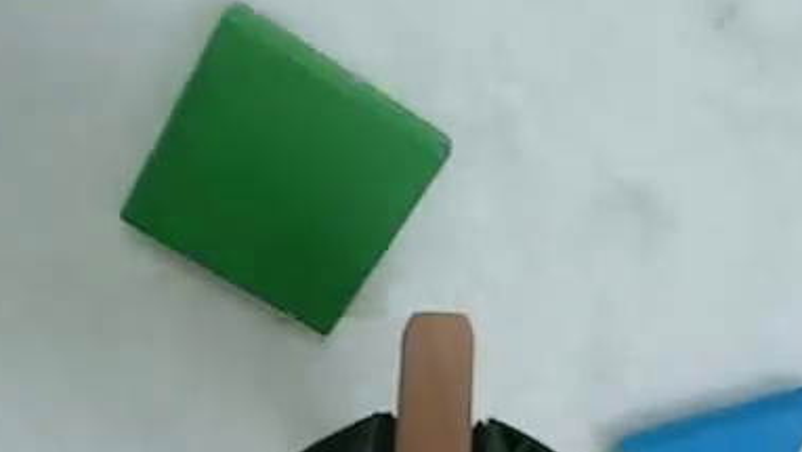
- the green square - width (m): 0.035
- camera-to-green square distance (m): 0.134
